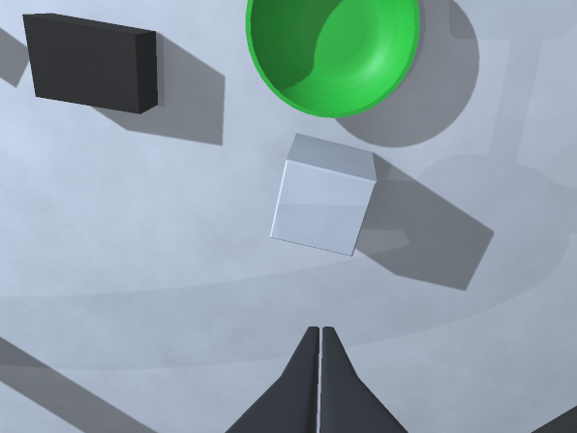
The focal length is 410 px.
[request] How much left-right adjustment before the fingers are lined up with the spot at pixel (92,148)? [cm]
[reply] To line the gripper up with the spot at pixel (92,148), it needs to move 17.5 centimetres left.
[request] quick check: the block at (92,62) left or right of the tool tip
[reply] To bring the tool in line with the block at (92,62), nudge it left.
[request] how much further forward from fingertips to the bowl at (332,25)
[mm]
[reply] The forward offset of the bowl at (332,25) from the gripper's fingertips along the gripper's pointing direction is 168 millimetres.
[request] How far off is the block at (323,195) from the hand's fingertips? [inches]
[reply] Right now, the block at (323,195) is 4.6 inches from the gripper tips.
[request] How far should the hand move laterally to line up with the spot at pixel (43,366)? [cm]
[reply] The lateral offset of the spot at pixel (43,366) from the gripper fingertips is 28.7 centimetres left.
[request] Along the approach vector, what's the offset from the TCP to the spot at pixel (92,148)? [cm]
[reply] Moving straight along its axis, the tool tip reaches the level of the spot at pixel (92,148) after 18.0 centimetres.
